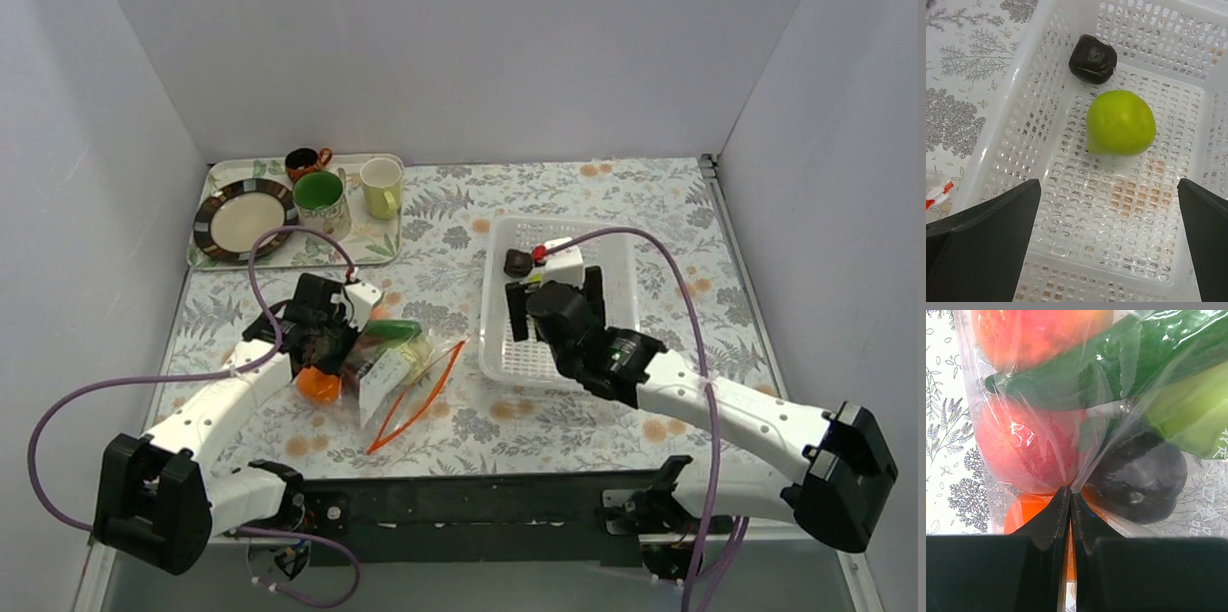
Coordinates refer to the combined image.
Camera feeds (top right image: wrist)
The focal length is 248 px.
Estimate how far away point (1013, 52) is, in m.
0.340
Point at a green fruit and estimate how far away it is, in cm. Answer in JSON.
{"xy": [1120, 122], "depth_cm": 24.0}
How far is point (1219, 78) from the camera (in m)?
0.330
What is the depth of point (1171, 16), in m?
0.285
